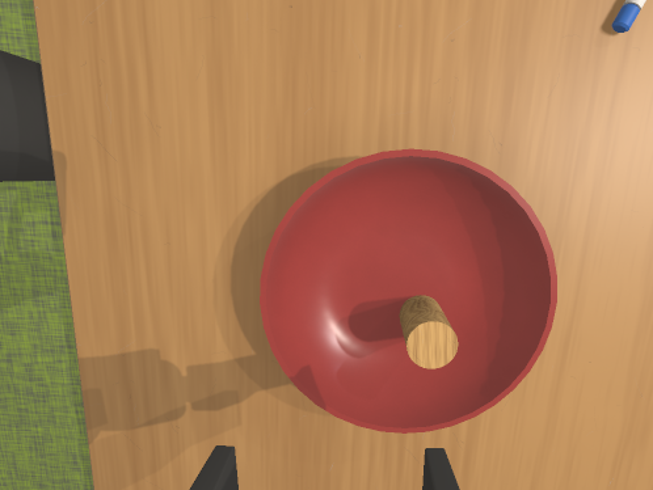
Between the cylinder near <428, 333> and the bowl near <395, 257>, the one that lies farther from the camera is the bowl.
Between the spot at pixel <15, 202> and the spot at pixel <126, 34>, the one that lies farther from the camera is the spot at pixel <15, 202>.
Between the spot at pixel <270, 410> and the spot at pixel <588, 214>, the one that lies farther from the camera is the spot at pixel <270, 410>.
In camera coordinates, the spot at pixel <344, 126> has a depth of 0.208 meters.
